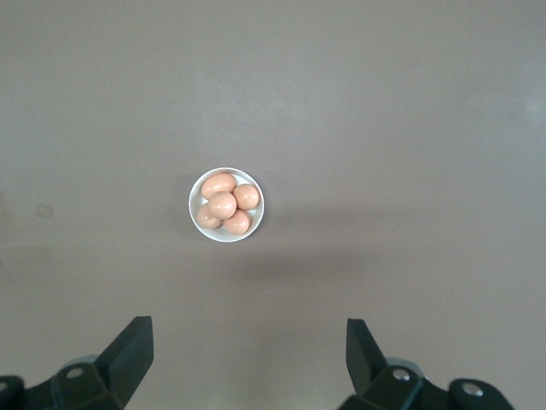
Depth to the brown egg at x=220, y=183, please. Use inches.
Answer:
The depth of the brown egg at x=220, y=183 is 21 in.
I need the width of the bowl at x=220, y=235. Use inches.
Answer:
The width of the bowl at x=220, y=235 is 5 in.
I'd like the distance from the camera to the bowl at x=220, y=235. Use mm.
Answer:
Looking through the camera, the bowl at x=220, y=235 is about 535 mm away.
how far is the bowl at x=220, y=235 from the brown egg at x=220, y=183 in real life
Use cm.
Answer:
Taking depth into account, the brown egg at x=220, y=183 and the bowl at x=220, y=235 are 8 cm apart.
